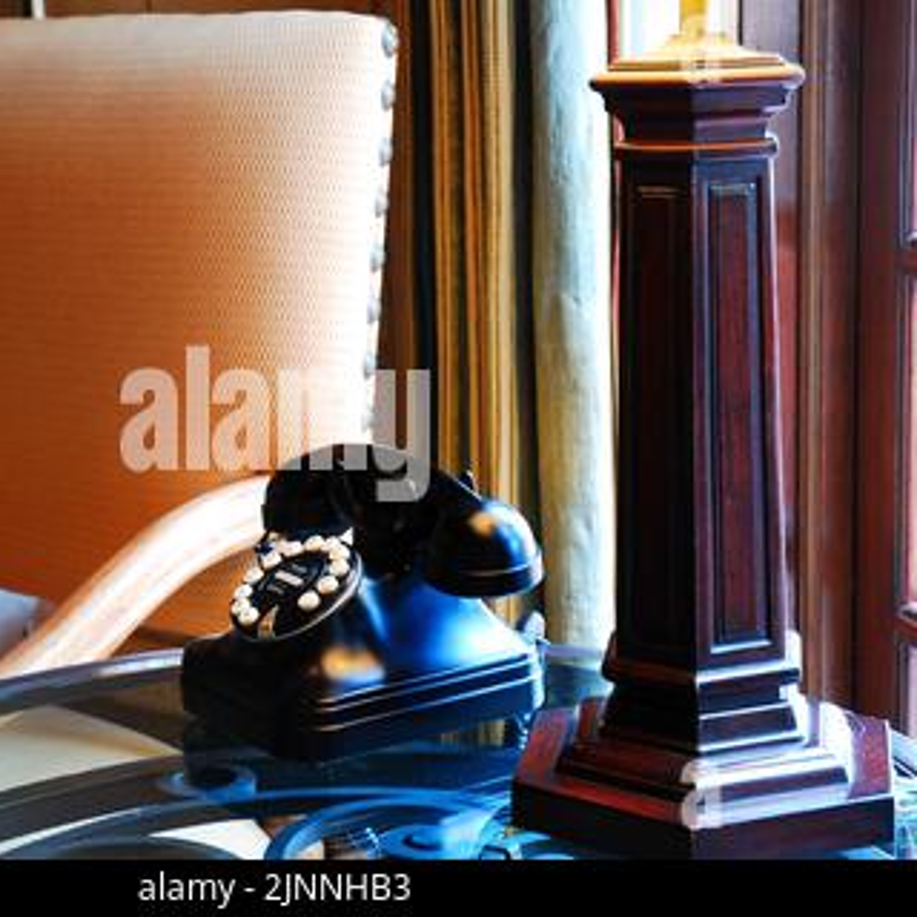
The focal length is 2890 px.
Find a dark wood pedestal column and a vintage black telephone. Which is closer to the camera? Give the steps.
Dark wood pedestal column: at (700, 517), depth ≈ 158.7 cm
Vintage black telephone: at (371, 611), depth ≈ 175.8 cm
Compare the depths: 158.7 < 175.8
Answer: dark wood pedestal column
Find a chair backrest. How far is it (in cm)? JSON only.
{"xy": [93, 267], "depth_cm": 248.7}
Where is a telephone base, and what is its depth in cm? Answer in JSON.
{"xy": [351, 697], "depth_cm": 173.2}
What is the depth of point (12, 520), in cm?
255.1
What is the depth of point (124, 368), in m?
2.462
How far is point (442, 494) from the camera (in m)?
1.770
